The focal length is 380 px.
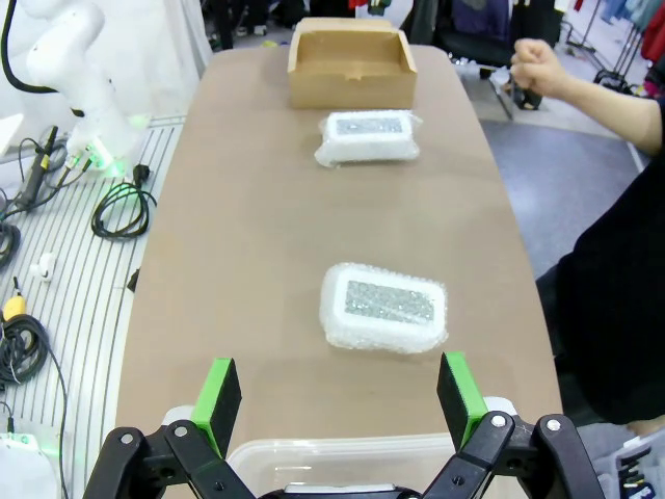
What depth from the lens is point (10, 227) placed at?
0.707m

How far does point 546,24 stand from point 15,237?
2666 mm

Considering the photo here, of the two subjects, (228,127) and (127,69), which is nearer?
(228,127)

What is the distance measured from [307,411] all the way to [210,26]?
2.866 meters

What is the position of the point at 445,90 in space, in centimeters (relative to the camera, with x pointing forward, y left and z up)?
(75.4, -24.8, 36.8)

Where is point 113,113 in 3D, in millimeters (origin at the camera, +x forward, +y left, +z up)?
(740, 514, 339)

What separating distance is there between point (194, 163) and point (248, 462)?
20.17 inches

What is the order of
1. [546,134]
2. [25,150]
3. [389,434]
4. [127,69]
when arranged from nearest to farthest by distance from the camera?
[389,434], [25,150], [127,69], [546,134]

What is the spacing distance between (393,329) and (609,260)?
400 mm

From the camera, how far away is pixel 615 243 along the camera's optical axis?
49.4cm

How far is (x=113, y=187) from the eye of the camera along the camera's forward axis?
78.8cm

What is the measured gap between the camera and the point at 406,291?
1.458 feet

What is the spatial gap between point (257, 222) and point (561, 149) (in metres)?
2.226

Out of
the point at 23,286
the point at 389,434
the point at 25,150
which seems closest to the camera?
the point at 389,434

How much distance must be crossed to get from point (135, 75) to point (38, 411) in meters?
1.755

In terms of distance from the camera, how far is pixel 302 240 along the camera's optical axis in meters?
0.553

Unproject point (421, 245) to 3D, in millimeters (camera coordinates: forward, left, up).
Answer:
(549, -131, 18)

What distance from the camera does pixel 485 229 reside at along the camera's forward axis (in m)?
0.566

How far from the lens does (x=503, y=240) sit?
1.819 feet

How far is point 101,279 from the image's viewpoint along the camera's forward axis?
669mm

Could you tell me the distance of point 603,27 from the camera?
10.830 ft

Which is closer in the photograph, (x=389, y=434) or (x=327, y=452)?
(x=327, y=452)

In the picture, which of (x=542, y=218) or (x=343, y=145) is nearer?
(x=343, y=145)
